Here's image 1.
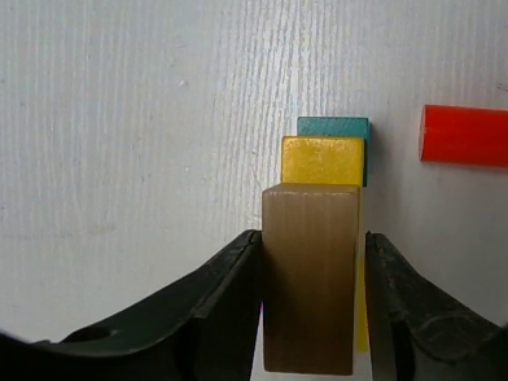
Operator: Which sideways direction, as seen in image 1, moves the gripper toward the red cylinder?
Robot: Right
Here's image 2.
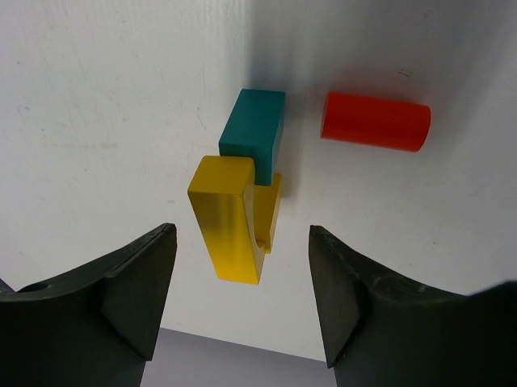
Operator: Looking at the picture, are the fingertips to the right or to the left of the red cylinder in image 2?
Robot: Left
